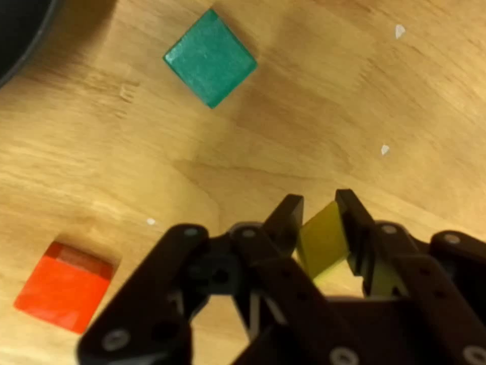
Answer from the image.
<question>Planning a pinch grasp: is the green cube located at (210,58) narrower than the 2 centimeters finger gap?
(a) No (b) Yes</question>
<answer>(a)</answer>
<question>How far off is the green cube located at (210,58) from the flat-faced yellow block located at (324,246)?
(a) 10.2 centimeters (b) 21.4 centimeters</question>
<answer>(a)</answer>
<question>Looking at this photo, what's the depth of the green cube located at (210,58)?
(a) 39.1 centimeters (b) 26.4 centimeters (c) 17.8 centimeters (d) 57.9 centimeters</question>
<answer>(c)</answer>
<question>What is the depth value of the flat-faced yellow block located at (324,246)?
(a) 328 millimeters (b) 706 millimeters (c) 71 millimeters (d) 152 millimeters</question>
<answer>(d)</answer>
